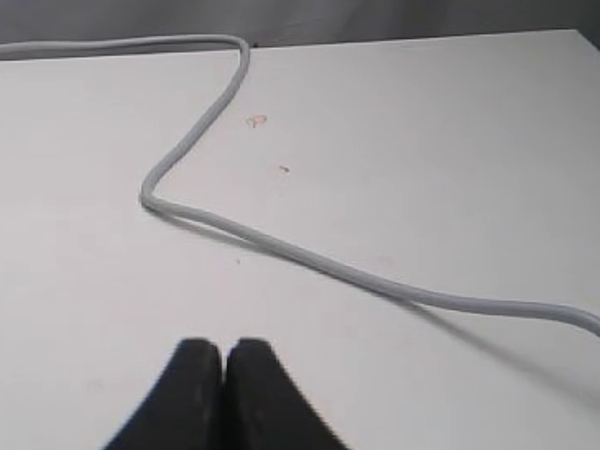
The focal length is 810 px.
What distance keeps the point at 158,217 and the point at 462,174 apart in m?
0.189

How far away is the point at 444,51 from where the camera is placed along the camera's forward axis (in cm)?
67.0

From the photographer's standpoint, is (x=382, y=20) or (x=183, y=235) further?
(x=382, y=20)

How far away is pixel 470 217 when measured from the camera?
18.72 inches

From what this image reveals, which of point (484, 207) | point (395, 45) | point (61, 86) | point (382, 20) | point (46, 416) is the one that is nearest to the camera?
point (46, 416)

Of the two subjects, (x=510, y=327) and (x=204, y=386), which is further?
(x=510, y=327)

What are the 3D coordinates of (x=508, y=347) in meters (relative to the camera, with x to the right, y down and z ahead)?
(0.095, 0.056, 0.390)

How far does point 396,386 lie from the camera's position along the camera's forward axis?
14.42 inches

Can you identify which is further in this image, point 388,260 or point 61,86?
point 61,86

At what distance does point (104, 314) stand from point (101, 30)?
23.86 inches

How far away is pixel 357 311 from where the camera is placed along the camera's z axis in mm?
407

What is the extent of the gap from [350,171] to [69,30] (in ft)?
1.749

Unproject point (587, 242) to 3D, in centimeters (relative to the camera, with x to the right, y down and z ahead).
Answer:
(15.3, 0.9, 45.9)

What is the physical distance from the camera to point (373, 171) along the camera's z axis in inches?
20.31

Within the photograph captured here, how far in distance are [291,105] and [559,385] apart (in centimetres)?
29.2

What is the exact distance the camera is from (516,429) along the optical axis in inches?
13.78

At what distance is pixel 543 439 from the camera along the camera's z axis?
347mm

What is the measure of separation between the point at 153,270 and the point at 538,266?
0.201m

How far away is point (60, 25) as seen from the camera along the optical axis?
907mm

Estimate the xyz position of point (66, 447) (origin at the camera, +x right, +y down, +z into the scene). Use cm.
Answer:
(-9.7, 9.3, 33.1)

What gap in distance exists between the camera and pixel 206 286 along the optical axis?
1.373 ft

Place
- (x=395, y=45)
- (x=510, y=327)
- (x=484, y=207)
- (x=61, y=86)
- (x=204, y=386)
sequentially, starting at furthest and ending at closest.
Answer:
(x=395, y=45) → (x=61, y=86) → (x=484, y=207) → (x=510, y=327) → (x=204, y=386)

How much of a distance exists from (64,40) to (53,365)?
636mm
